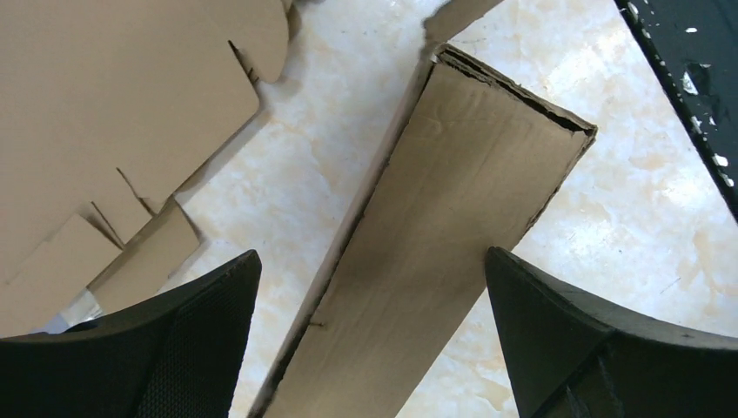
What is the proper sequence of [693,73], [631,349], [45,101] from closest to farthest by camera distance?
1. [631,349]
2. [693,73]
3. [45,101]

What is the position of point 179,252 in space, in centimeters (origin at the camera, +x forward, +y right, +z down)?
(40.0, -20.9, 4.7)

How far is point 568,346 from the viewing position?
0.281 feet

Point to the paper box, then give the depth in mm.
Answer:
(470, 200), 140 mm

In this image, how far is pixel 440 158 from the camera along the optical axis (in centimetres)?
13.7

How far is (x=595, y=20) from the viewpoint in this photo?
10.51 inches

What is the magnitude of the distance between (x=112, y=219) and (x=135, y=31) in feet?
0.63

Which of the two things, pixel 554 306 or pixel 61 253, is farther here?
pixel 61 253

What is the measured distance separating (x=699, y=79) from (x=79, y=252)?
581mm

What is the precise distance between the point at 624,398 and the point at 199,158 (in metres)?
0.36

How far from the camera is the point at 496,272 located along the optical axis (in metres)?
0.14

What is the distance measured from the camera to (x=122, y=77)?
347 mm

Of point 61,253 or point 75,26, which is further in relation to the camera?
point 61,253

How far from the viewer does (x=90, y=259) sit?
403 mm

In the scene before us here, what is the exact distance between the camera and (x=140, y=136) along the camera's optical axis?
35.9cm

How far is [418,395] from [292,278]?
18.4 centimetres

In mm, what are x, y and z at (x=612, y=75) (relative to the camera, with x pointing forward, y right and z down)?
(274, 175, -98)

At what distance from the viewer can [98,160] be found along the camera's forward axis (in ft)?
1.24
